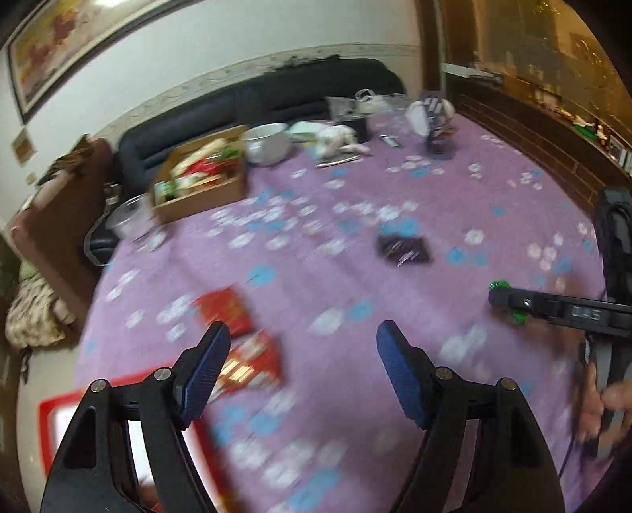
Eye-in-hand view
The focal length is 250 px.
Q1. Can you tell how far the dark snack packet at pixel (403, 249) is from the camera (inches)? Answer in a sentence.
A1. The camera is separated from the dark snack packet at pixel (403, 249) by 9.6 inches.

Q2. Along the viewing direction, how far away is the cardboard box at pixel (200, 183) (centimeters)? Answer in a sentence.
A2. The depth of the cardboard box at pixel (200, 183) is 39.3 centimeters.

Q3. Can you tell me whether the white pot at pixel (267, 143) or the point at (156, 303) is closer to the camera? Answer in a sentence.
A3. Of the white pot at pixel (267, 143) and the point at (156, 303), the camera is closer to the point at (156, 303).

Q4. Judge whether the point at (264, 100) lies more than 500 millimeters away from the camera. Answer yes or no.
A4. yes

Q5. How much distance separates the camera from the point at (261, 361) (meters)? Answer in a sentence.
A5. The distance from the camera to the point at (261, 361) is 0.180 meters.

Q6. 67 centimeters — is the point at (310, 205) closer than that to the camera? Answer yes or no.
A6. yes

